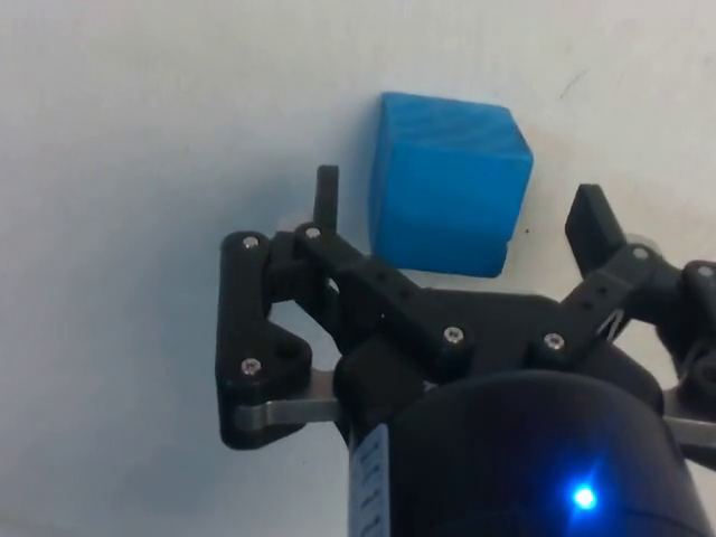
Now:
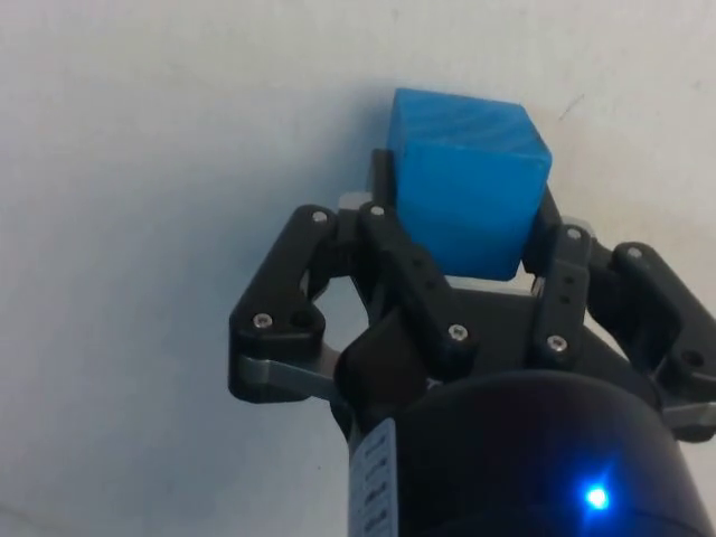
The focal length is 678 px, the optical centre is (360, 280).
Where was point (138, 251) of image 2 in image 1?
[100, 240]
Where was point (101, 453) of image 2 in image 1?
[72, 450]
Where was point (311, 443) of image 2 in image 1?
[294, 437]
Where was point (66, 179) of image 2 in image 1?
[18, 164]
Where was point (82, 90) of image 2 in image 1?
[29, 65]
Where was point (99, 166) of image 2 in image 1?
[52, 149]
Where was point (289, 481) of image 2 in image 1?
[271, 475]
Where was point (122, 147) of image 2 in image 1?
[77, 128]
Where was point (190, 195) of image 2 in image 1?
[154, 179]
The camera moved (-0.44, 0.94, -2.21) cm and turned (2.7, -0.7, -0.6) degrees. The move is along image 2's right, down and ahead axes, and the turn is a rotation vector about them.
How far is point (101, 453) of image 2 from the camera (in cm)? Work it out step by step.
Same point in image 1: (72, 450)
Lens distortion: small
Without the rotation = (72, 450) rotated by (-2.7, 0.7, 0.6) degrees = (76, 480)
Parallax in y = 480 - 453 = 27 px
Pixels from centre = 480 - 280 = 200 px
Depth = (focal length * move down - pixels from centre * move ahead) / parallax = (678 * 0.94 - 200 * (-2.21)) / 27 = (637.32 - (-442)) / 27 = 1079.32 / 27 = 40.0 cm
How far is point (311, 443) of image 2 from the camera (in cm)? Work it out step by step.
Same point in image 1: (294, 437)
Lens distortion: small
Without the rotation = (294, 437) rotated by (-2.7, 0.7, 0.6) degrees = (300, 470)
Parallax in y = 470 - 443 = 27 px
Pixels from centre = 470 - 280 = 190 px
Depth = (focal length * move down - pixels from centre * move ahead) / parallax = (678 * 0.94 - 190 * (-2.21)) / 27 = (637.32 - (-419.9)) / 27 = 1057.22 / 27 = 39.2 cm
